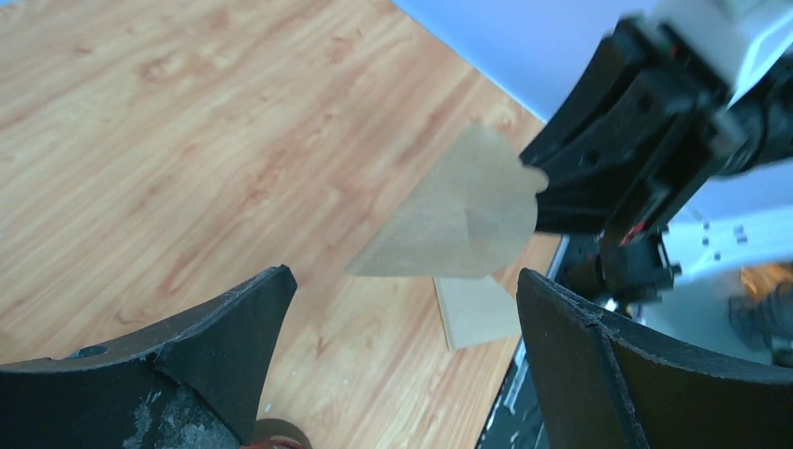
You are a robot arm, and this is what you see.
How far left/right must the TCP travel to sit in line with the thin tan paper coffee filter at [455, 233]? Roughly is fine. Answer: It's 0.03 metres right.
